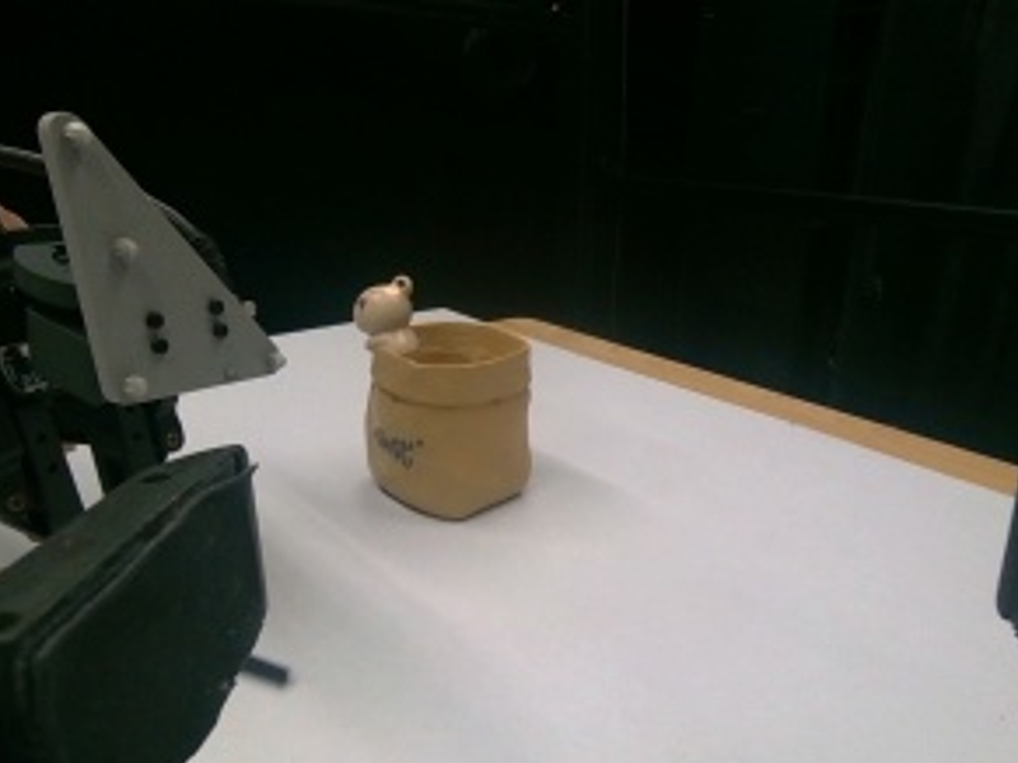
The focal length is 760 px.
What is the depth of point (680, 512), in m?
0.38
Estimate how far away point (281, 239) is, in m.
1.13
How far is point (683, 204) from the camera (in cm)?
148.3
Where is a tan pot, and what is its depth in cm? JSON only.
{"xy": [449, 428], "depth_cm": 34.2}
